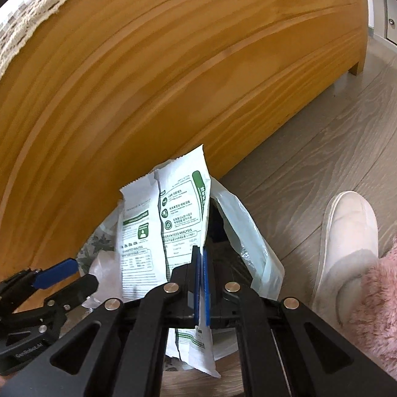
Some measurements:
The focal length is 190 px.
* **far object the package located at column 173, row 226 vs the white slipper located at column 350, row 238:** The white slipper
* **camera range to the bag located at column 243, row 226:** 13.6 centimetres
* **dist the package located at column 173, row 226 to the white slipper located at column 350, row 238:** 24.9 centimetres
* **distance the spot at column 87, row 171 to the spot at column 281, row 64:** 28.6 centimetres
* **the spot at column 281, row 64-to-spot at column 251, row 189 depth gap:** 17.0 centimetres
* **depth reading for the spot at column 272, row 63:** 19.2 centimetres
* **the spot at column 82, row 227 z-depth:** 22.5 centimetres
